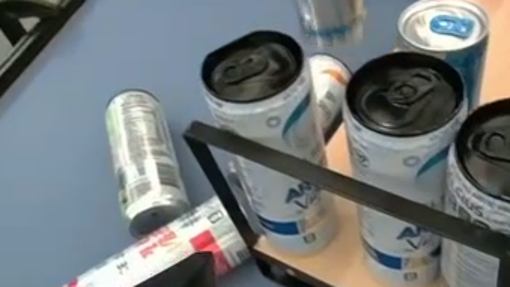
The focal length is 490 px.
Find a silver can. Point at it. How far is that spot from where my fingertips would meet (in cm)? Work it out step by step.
Where the fingertips would meet: at (358, 272), depth ≈ 11.0 cm
Silver can: at (152, 197), depth ≈ 40.8 cm
Forward = object depth - fingertip depth = 40.8 - 11.0 = 29.8 cm
Right of the fingertips ≈ -14.5 cm
Down from the fingertips ≈ -1.1 cm
Total distance = sqrt(forward^2 + right^2 + down^2) = sqrt(29.8^2 + (-14.5)^2 + (-1.1)^2) = 33.2 cm
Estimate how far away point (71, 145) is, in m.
0.54
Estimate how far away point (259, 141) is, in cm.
25.5
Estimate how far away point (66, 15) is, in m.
0.70
